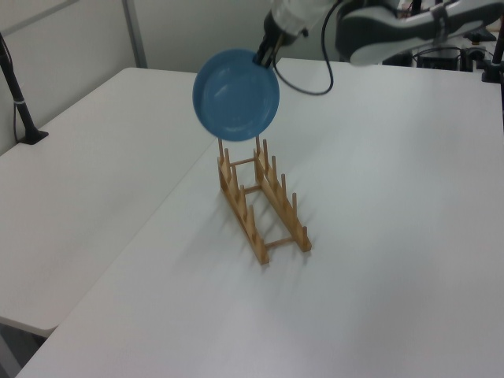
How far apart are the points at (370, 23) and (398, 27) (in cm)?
4.6
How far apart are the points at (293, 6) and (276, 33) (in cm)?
8.9
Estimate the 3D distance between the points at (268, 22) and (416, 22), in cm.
27.3
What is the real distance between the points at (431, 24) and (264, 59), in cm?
32.3
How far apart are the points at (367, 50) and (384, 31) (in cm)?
3.7
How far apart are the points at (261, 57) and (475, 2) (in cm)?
38.9
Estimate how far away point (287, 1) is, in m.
0.816
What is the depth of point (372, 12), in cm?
76.1
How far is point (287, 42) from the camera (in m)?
0.911
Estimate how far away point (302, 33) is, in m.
0.874
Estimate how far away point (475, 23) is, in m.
0.755
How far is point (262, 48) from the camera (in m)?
0.982
